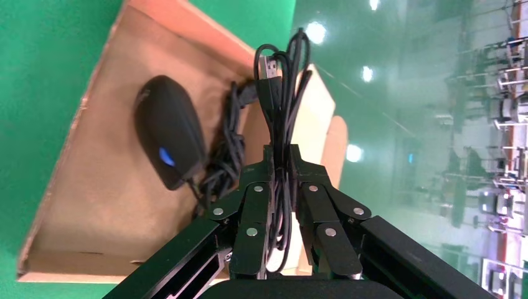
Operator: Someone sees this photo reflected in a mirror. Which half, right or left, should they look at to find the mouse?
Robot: Right
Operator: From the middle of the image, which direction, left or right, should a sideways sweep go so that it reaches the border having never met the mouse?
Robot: Right
